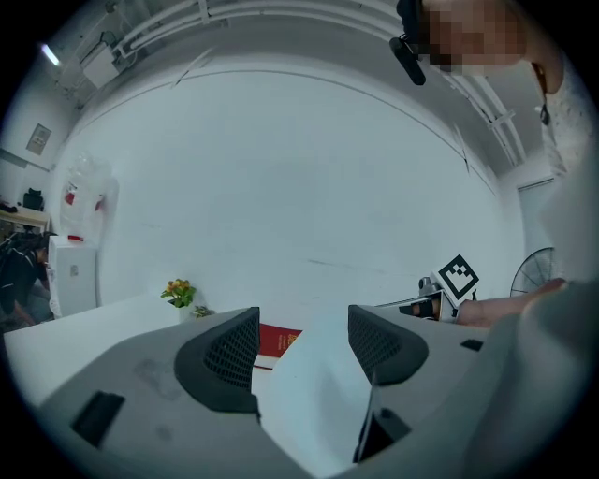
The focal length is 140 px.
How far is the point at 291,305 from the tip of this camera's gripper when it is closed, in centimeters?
42.6

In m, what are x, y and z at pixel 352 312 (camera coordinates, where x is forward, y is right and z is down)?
(0.086, 0.034, 0.050)

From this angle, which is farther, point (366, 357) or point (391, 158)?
point (391, 158)

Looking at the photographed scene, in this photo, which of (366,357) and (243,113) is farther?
(243,113)

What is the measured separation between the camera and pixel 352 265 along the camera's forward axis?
52.7cm

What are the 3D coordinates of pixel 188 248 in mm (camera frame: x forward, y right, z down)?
(458, -437, 40)

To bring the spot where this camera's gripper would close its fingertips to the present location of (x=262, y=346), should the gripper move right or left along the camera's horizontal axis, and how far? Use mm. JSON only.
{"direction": "left", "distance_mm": 120}

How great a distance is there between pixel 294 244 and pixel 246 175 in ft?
1.09

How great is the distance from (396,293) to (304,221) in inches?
20.16

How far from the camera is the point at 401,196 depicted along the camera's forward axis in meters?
0.59

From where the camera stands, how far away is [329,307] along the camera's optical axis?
0.50 m

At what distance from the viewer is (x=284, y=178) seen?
1.727 feet

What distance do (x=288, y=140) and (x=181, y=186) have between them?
505 millimetres

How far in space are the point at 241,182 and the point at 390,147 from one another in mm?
766

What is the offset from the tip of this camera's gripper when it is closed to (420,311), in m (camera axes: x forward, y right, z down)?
(0.049, 0.168, 0.055)

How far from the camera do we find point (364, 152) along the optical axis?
1.909ft

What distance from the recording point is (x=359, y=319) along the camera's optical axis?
0.249 feet

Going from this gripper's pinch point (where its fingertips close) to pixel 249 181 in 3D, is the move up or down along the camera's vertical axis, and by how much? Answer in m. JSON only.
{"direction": "up", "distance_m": 0.276}

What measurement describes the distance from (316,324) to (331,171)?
0.61 metres

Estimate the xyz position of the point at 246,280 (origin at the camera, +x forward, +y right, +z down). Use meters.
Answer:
(0.477, -0.199, 0.151)

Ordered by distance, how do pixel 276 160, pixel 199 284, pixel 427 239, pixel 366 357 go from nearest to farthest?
pixel 366 357 < pixel 199 284 < pixel 276 160 < pixel 427 239

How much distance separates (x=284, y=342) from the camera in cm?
37.7

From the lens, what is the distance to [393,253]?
554 millimetres

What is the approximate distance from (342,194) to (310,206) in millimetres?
144

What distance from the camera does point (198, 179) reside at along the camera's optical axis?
1.593 feet

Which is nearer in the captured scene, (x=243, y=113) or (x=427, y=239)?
(x=243, y=113)

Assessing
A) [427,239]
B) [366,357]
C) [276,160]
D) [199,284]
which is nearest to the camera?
[366,357]
